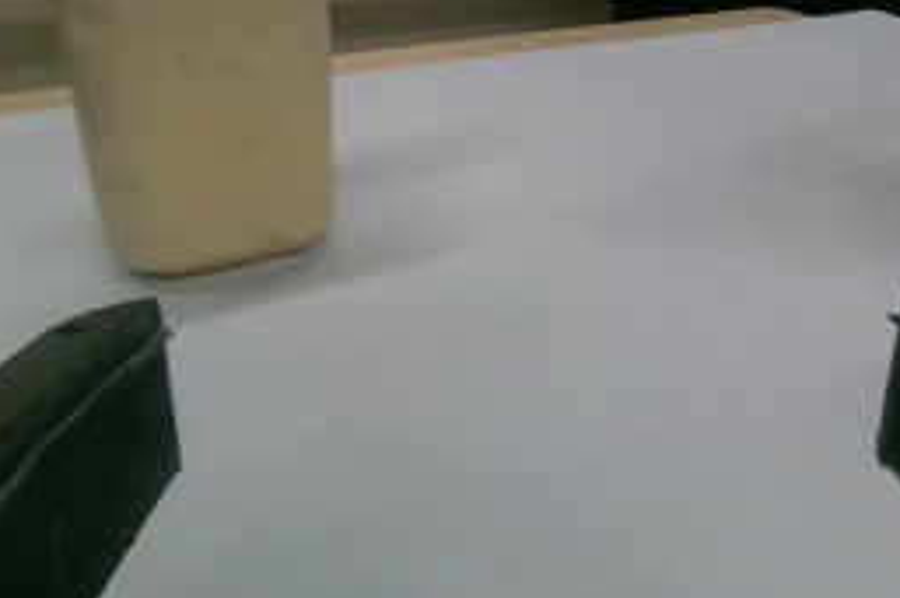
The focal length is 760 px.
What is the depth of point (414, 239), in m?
0.306
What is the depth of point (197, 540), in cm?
18.4
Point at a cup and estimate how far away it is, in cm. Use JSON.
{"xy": [190, 26], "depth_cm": 22.5}
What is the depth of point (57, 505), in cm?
6.5
